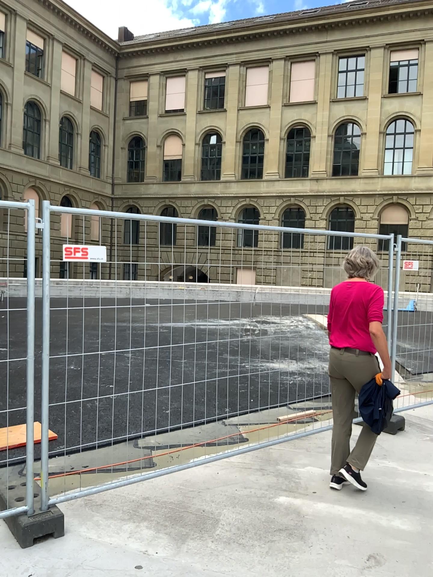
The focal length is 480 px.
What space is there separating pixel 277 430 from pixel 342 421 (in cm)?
134

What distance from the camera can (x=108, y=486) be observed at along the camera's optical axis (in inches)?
136

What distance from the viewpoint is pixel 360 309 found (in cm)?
342

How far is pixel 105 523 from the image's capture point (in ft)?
9.82

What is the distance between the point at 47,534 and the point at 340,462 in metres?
2.02

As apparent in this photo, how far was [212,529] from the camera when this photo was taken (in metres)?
2.95

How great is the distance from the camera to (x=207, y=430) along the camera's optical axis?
462 cm

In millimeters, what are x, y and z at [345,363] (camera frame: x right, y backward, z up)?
(896, -3383, -534)

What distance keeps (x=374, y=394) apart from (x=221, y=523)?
1385mm

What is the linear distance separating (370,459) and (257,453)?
95 centimetres

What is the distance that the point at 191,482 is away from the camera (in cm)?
357

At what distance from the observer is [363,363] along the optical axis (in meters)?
3.39

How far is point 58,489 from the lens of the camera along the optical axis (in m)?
3.41

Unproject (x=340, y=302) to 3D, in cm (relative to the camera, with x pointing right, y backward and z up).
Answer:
(88, -345, -11)

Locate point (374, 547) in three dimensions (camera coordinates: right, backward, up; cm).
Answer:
(91, -278, -151)

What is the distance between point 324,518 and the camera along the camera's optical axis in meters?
3.09
